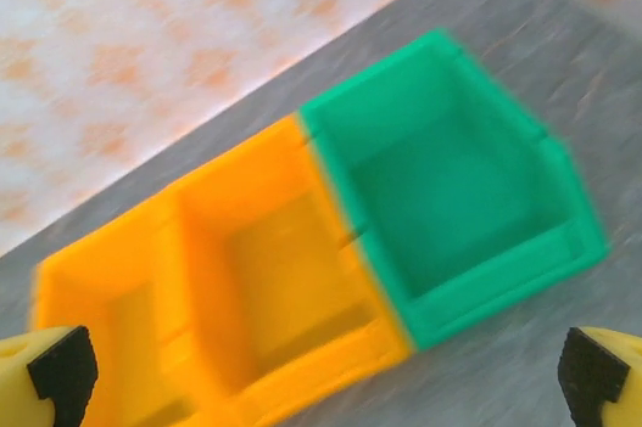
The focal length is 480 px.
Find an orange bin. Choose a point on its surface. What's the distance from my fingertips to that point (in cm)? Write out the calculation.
Where the fingertips would meet: at (326, 348), depth ≈ 9.3 cm
Orange bin: at (274, 316), depth ≈ 35.1 cm
Forward = object depth - fingertip depth = 35.1 - 9.3 = 25.8 cm
Right of the fingertips ≈ -3.7 cm
Down from the fingertips ≈ 7.3 cm
Total distance = sqrt(forward^2 + right^2 + down^2) = sqrt(25.8^2 + (-3.7)^2 + 7.3^2) = 27.1 cm
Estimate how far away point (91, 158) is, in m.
0.536
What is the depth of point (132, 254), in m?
0.391
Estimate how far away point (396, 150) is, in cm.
39.1
